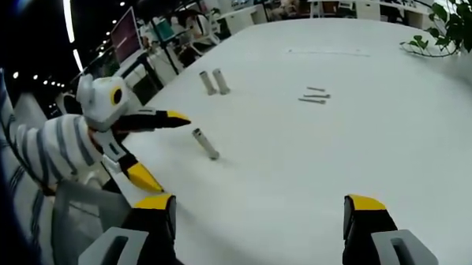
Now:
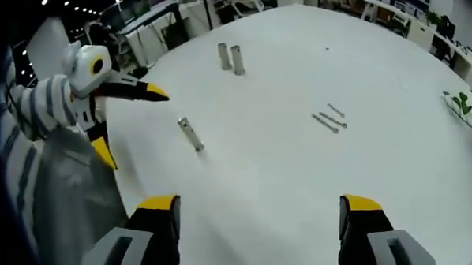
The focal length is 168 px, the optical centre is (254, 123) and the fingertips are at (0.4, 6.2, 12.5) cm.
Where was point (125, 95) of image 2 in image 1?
[144, 126]
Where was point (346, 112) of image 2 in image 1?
[325, 87]
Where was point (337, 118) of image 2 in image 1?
[320, 94]
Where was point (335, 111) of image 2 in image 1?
[316, 90]
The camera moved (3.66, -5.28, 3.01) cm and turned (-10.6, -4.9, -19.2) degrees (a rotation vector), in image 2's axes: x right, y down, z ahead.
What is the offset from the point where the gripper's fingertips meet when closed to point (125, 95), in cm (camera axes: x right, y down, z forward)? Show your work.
In image 1: (144, 126)
Lens distortion: too large to triangulate
Depth by eye ≈ 22.1 cm
Right of the camera ≈ -22.1 cm
Down from the camera ≈ -5.0 cm
Offset = (right, down, depth) − fingertips = (-22.1, -5.0, 22.1) − (0.4, 6.2, 12.5) = (-22.5, -11.2, 9.6) cm
Between the fingers? no
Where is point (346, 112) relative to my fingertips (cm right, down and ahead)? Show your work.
In image 1: (325, 87)
Lens distortion: noticeable, but triangulation still works here
Corrected for the turn = (325, 87) rotated by (10.6, 4.9, 19.2) degrees = (360, 82)
Disparity in y = 82 − 112 = -30 px
Pixels from centre = 82 − 123 = -41 px
Depth = (focal length × move down − pixels from centre × move ahead) / disparity = (168 × (-5.28) − (-41) × 3.01) / (-30) = (-887.04 − (-123.41)) / (-30) = -763.63 / (-30) = 25.5 cm
Right of the camera ≈ 15.6 cm
Down from the camera ≈ -2.0 cm
Offset = (right, down, depth) − fingertips = (15.6, -2.0, 25.5) − (0.4, 6.2, 12.5) = (15.2, -8.2, 13.0) cm
Between the fingers? no
